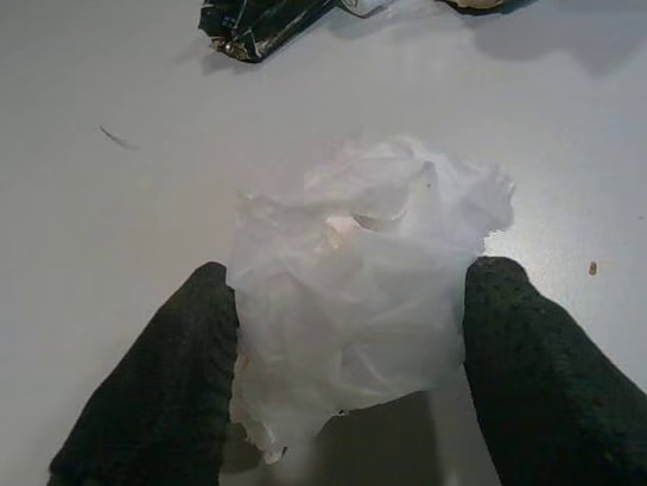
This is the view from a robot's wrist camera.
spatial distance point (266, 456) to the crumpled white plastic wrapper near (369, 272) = 1.9 inches
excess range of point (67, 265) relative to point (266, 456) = 2.9 inches
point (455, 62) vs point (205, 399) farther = Point (455, 62)
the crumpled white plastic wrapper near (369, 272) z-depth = 3.3 inches
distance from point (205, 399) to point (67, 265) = 5.0 inches
